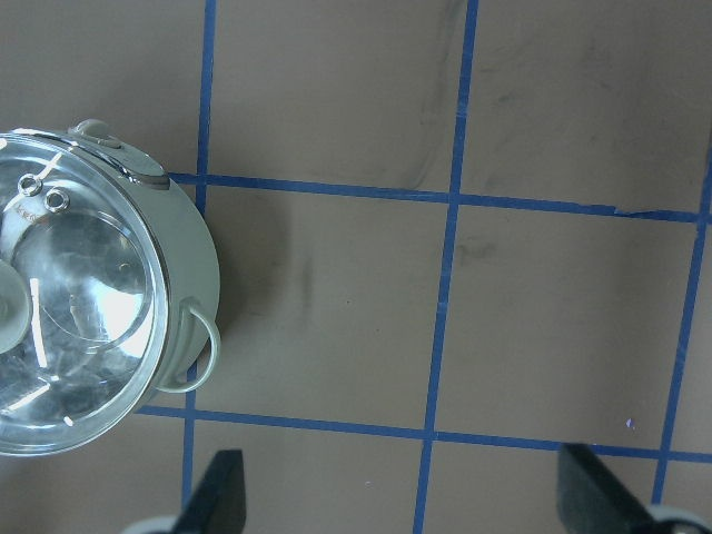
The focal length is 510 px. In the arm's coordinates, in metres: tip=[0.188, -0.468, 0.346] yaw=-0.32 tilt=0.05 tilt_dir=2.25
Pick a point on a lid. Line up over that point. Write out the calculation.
Lid: at (82, 283)
Going straight down, the gripper lands at: (385, 302)
Offset right in the image ≈ -0.267 m
Offset up in the image ≈ 0.030 m
Image right, in the arm's axes = (cos(yaw), sin(yaw)) = (cos(-0.32), sin(-0.32)) = (0.949, -0.315)
Image up, in the arm's axes = (-sin(yaw), cos(yaw)) = (0.315, 0.949)
Move = offset right × image right + offset up × image up = -0.267 × (0.949, -0.315) + 0.030 × (0.315, 0.949) = (-0.244, 0.113) m
Target = tip + move = (0.188, -0.468) + (-0.244, 0.113) = (-0.056, -0.355) m
Length of the move = √((-0.244)² + 0.113²) = 0.269 m
Already lined up (within 0.02 m)? 0.269 ≥ 0.02, so no
